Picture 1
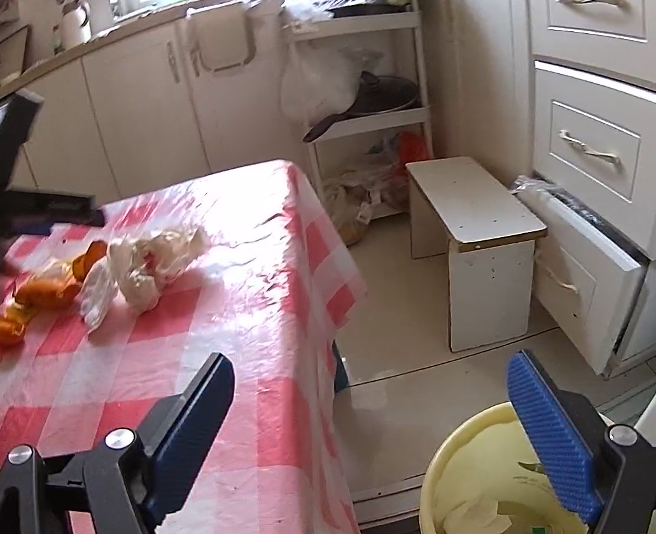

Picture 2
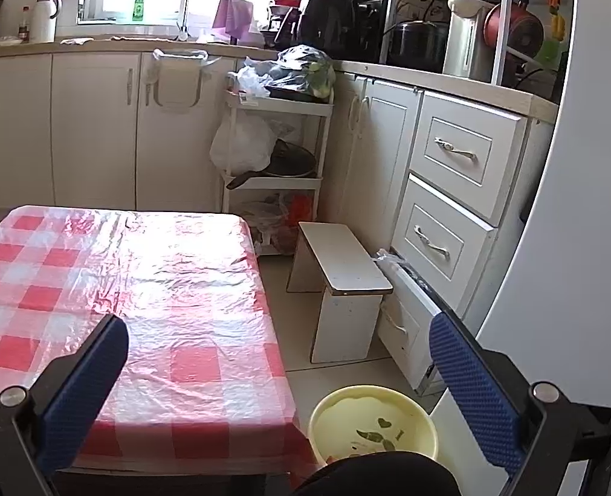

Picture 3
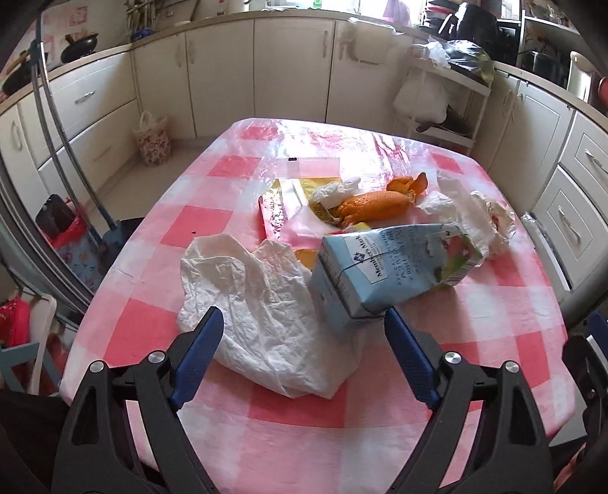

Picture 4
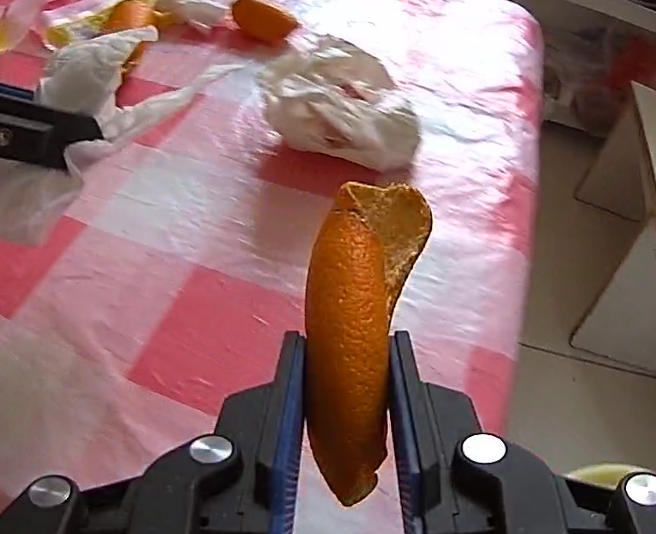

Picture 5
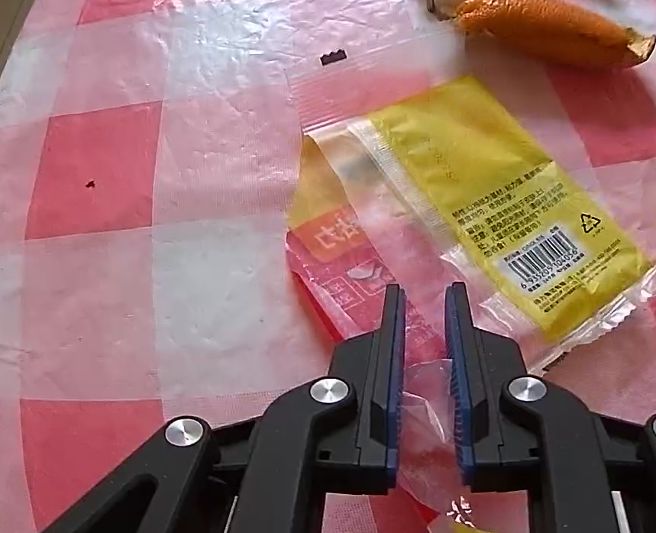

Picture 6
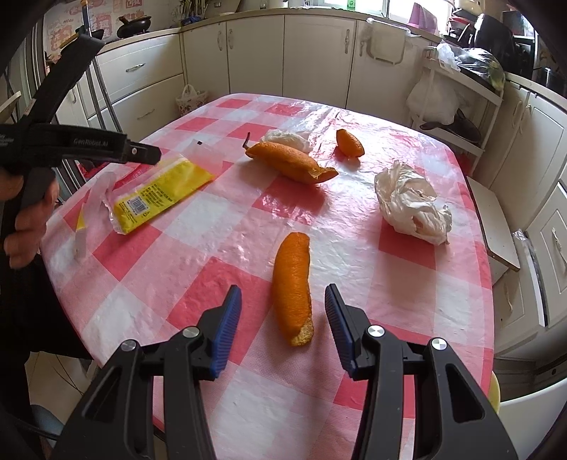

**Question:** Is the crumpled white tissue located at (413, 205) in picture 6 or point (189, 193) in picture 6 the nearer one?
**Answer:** The crumpled white tissue located at (413, 205) in picture 6

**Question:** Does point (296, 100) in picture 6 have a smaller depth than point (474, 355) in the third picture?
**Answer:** No

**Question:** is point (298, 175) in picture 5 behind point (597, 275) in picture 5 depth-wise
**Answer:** Yes

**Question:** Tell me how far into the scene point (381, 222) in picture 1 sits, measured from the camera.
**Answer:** 116.4 cm

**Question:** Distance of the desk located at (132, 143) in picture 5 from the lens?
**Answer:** 16.3 cm

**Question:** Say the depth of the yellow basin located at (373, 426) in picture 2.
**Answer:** 63.2 cm

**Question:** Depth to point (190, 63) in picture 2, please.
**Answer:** 107.8 cm

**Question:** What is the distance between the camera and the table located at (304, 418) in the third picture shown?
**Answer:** 10.4 cm

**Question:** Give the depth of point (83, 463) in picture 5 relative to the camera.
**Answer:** 12.3 cm

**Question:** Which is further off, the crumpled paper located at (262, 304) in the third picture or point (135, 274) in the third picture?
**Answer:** Point (135, 274) in the third picture

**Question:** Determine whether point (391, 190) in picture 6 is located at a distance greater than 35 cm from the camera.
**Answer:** No

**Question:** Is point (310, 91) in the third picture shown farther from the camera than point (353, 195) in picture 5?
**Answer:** Yes

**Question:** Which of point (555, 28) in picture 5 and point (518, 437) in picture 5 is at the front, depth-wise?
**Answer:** Point (518, 437) in picture 5

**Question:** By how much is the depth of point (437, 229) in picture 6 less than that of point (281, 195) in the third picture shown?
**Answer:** 9.3 cm

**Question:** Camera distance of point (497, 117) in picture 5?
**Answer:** 15.8 cm

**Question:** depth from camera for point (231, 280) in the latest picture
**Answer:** 13.5 cm

